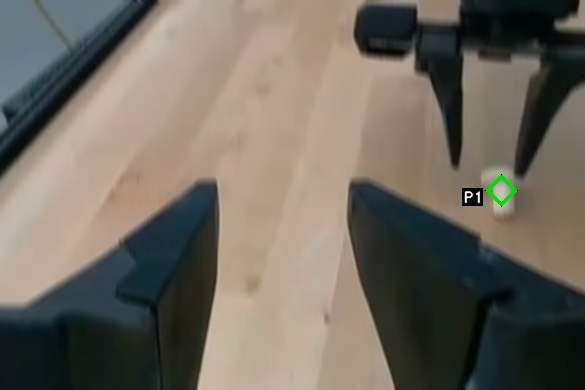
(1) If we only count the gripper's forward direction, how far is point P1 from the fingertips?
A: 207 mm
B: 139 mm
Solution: A
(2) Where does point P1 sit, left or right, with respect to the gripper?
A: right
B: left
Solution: A
